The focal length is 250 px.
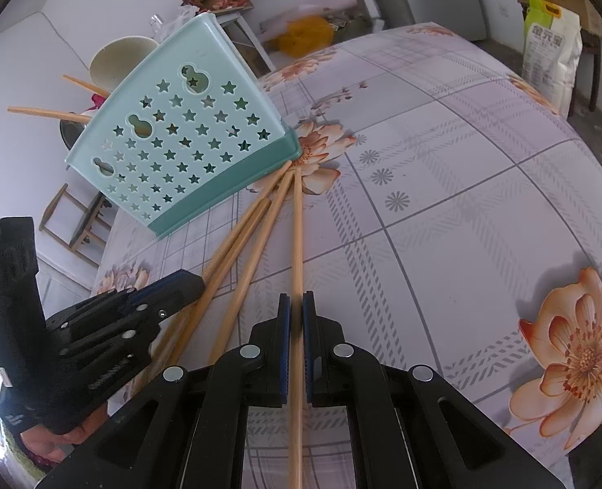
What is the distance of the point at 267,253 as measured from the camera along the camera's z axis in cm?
16.5

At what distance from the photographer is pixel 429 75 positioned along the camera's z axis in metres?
0.196

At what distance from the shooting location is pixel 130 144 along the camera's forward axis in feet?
0.532

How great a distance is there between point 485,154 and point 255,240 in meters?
0.170

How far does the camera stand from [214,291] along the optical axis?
16.6 centimetres

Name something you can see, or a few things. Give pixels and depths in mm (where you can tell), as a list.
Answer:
- wooden chair (77, 218)
- floral tablecloth (457, 177): 128 mm
- teal star-holed utensil holder (183, 145): 178 mm
- yellow-green bag (551, 55)
- pale bowl (118, 59)

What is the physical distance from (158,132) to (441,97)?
0.794ft

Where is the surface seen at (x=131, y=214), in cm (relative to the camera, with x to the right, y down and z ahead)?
(-17.8, -3.1, 22.0)

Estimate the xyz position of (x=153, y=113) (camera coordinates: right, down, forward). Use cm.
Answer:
(-11.2, -9.9, 14.9)

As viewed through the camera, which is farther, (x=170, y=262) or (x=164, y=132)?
(x=170, y=262)

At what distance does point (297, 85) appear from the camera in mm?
309

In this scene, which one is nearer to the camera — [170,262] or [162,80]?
[162,80]

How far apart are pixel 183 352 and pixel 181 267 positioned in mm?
80

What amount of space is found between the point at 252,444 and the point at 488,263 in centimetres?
14.9

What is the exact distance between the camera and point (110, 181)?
183 mm

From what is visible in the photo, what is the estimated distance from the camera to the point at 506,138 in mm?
121

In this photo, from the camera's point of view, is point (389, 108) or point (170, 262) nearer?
point (389, 108)

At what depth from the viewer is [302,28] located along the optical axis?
44.69 inches
